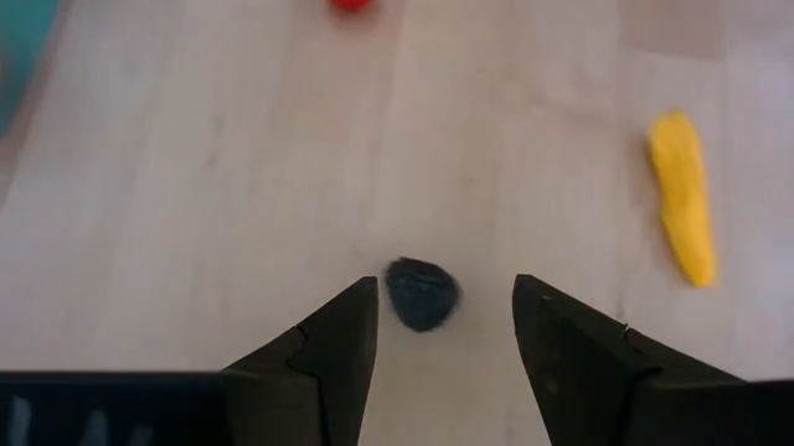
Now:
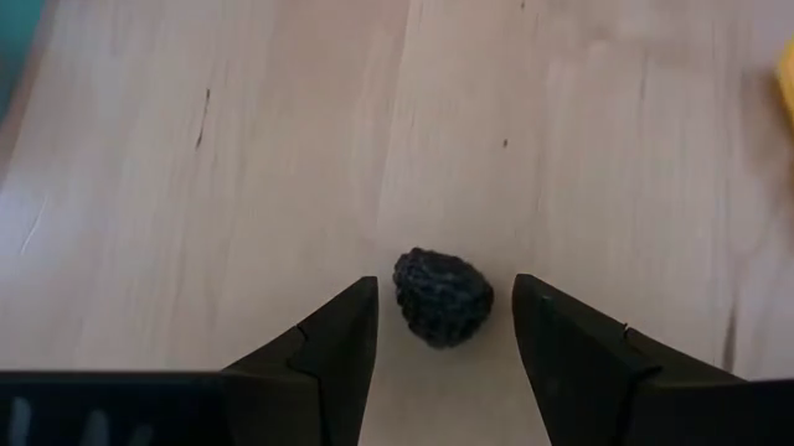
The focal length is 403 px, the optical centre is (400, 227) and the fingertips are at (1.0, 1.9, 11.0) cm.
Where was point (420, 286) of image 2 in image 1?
[407, 285]
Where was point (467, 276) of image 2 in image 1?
[442, 279]
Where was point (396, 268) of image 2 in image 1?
[389, 272]
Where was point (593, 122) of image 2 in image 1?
[533, 165]
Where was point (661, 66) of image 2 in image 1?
[580, 127]
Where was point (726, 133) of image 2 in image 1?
[618, 179]
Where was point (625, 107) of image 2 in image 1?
[555, 156]
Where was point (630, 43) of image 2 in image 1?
[560, 109]
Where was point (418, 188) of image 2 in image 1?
[400, 209]
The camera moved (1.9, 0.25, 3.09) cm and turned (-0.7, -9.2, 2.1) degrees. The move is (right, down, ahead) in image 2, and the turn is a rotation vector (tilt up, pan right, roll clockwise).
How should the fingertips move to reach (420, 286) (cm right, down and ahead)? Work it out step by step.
Match in image 1: (407, 285)
Lens distortion: small
Corrected for the turn = (407, 285) rotated by (0.7, 9.2, -2.1) degrees = (474, 279)
Shift in x = 474 − 420 = 54 px
Pixels from centre = 474 − 400 = 74 px
Depth = (focal length × move right − pixels from centre × move ahead) / shift = (403 × 1.9 − 74 × 3.09) / 54 = (765.7 − 228.66) / 54 = 537.04 / 54 = 9.9 cm
Right of the camera = (x − centre x) × depth / focal length = (420 − 400) × 9.9 / 403 = 0.5 cm
Down from the camera = (y − centre y) × depth / focal length = (286 − 227) × 9.9 / 403 = 1.4 cm
From the fingertips = (right, down, depth) − fingertips = (0.5, 1.4, 9.9) − (1.0, 1.9, 11.0) = (-0.5, -0.5, -1.1) cm
Between the fingers? yes
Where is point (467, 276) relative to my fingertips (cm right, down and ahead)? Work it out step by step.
Match in image 1: (442, 279)
Lens distortion: small
Corrected for the turn = (442, 279) rotated by (0.7, 9.2, -2.1) degrees = (511, 273)
Shift in x = 511 − 467 = 44 px
Pixels from centre = 511 − 400 = 111 px
Depth = (focal length × move right − pixels from centre × move ahead) / shift = (403 × 1.9 − 111 × 3.09) / 44 = (765.7 − 342.99) / 44 = 422.71 / 44 = 9.6 cm
Right of the camera = (x − centre x) × depth / focal length = (467 − 400) × 9.6 / 403 = 1.6 cm
Down from the camera = (y − centre y) × depth / focal length = (276 − 227) × 9.6 / 403 = 1.2 cm
From the fingertips = (right, down, depth) − fingertips = (1.6, 1.2, 9.6) − (1.0, 1.9, 11.0) = (0.6, -0.7, -1.4) cm
Between the fingers? maybe
